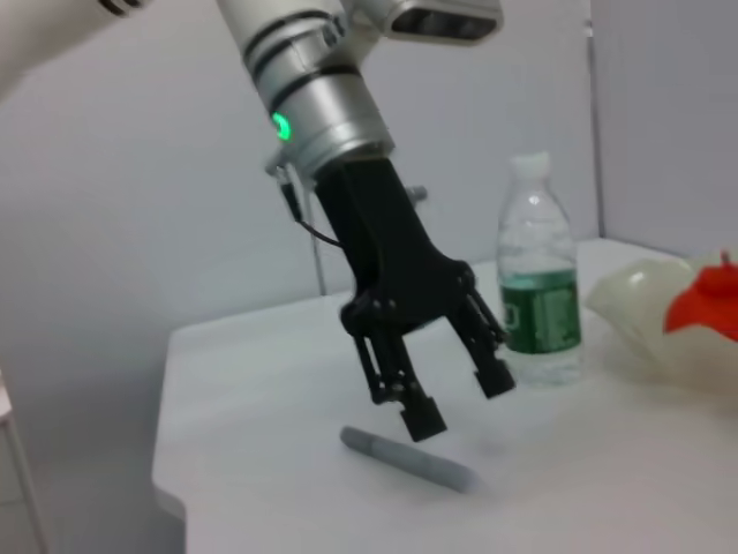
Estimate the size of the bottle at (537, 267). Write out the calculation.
Actual size ≈ 17.3 cm
Endpoints: (531, 156), (544, 384)
Size in pixels = √((544 - 531)² + (384 - 156)²) = 228 px
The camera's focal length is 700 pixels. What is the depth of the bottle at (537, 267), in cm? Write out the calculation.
Distance from the camera = focal length · actual size / size in pixels = 700 · 17.3 / 228 = 53.1 cm
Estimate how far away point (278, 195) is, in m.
0.88
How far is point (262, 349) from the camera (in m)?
0.73
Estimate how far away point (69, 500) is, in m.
0.89
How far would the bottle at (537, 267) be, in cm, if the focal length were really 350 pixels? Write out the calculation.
Distance from the camera = focal length · actual size / size in pixels = 350 · 17.3 / 228 = 26.6 cm
